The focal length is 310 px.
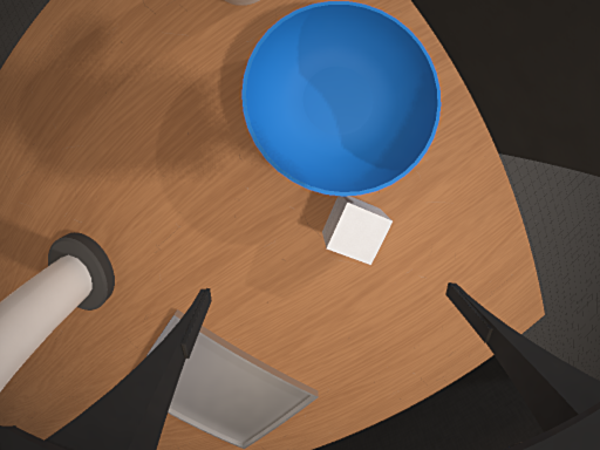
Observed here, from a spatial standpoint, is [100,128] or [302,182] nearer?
[302,182]

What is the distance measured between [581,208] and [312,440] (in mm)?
1432

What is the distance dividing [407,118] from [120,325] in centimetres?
37.8

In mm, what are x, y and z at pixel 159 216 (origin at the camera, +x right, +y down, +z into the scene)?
(-134, -8, 273)

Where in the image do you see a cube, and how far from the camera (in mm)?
[355,229], 237 mm

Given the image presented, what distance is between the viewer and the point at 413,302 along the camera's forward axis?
30.7 cm

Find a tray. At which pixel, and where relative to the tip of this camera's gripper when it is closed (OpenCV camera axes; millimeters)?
(232,390), offset (-99, 178, 213)

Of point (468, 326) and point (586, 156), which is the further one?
point (586, 156)

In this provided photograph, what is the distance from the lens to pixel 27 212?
267mm

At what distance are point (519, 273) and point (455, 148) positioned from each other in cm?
18.3

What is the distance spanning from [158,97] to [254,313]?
0.757 ft

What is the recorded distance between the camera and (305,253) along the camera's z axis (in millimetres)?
287

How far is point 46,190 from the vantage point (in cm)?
26.0

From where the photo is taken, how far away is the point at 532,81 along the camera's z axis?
1.565 feet

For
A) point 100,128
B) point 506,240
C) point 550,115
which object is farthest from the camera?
point 550,115

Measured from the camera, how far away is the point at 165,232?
0.28 metres

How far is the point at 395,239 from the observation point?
0.28 metres

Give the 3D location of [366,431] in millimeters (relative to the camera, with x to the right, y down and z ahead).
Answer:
(152, 474, 581)

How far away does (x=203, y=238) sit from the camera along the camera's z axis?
28.0 centimetres

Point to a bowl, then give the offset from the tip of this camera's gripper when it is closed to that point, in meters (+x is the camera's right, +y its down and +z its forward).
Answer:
[341, 99], offset (0.020, -0.135, 0.115)
